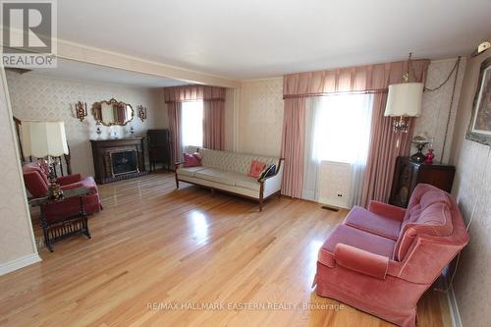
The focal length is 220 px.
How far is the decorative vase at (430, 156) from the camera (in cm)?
267.6
